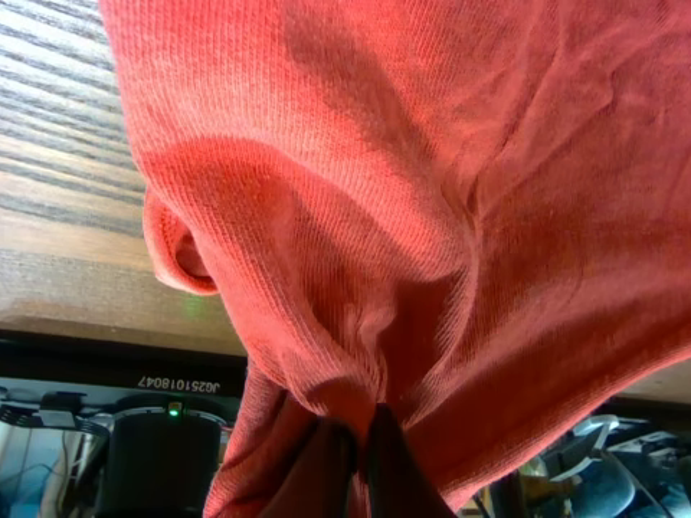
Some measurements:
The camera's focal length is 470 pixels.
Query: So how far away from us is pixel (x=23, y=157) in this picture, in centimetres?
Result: about 16.1 cm
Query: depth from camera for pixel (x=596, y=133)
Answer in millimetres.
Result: about 158 mm
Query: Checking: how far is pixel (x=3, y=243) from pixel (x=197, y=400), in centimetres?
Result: about 12.8 cm
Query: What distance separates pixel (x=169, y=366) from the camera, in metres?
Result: about 0.283 m
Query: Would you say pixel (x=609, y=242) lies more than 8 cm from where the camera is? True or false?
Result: true
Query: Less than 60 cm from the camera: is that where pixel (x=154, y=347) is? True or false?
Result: true
